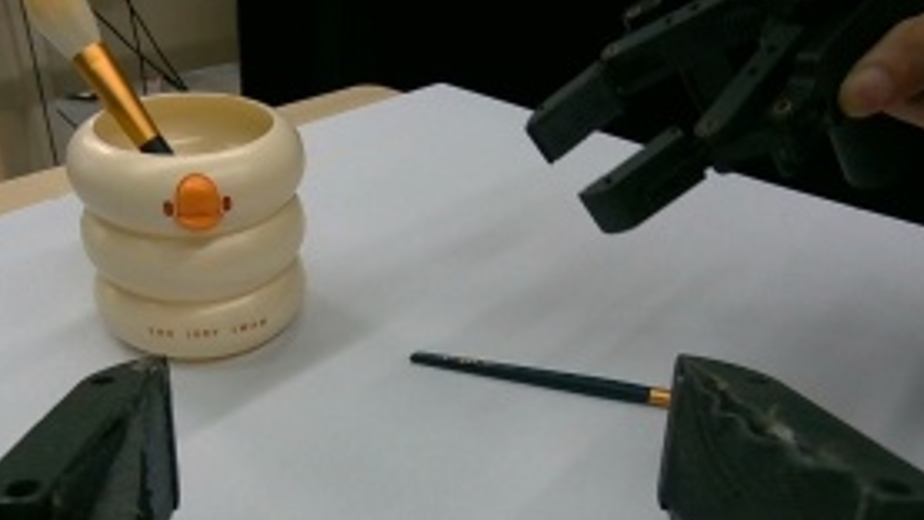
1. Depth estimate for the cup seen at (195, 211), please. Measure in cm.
28.5 cm.
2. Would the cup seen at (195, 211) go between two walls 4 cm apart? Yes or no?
No.
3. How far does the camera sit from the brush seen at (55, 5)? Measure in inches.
12.0 in.
